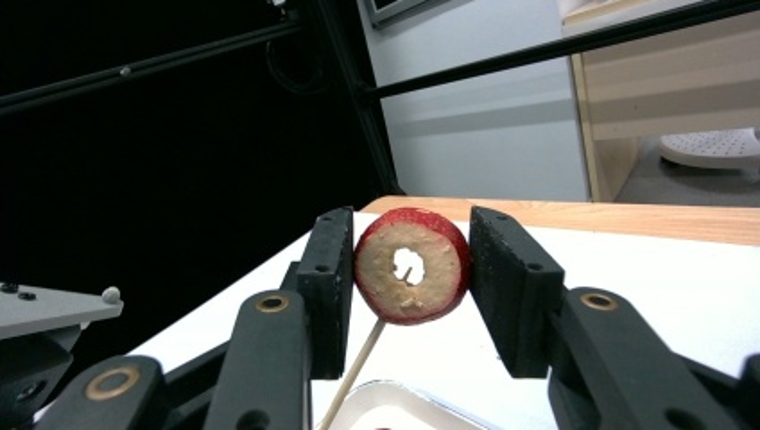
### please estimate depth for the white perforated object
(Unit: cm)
The white perforated object sits about 142 centimeters away.

